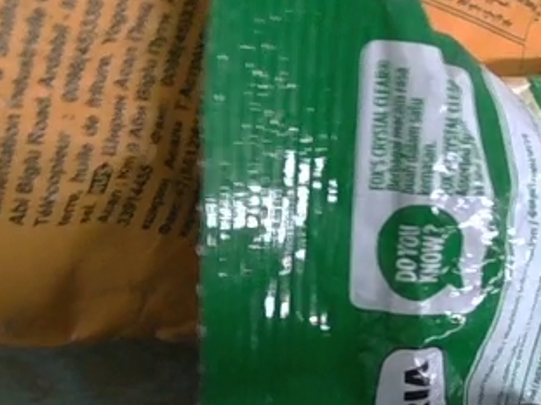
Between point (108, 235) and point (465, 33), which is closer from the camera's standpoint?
point (108, 235)

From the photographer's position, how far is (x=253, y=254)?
0.213ft

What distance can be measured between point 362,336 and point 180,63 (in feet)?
0.10

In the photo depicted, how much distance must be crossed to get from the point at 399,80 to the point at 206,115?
1.9 centimetres

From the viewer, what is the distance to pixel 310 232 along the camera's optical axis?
0.07m

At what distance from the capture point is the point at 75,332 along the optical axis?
7.4cm

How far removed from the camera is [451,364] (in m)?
0.07

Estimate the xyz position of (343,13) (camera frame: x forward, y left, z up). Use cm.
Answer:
(6.5, -0.7, 1.8)

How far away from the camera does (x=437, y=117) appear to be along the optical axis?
67mm

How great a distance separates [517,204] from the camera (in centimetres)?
7.1

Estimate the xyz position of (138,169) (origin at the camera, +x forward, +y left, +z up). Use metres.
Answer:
(0.067, 0.012, 0.003)

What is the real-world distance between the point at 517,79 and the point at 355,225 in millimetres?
50

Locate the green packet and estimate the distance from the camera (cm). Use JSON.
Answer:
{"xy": [331, 225], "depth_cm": 6.7}

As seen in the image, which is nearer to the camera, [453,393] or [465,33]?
[453,393]

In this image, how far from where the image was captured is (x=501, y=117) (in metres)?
0.07

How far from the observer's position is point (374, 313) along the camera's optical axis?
0.07 m

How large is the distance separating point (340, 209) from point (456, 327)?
0.059 feet
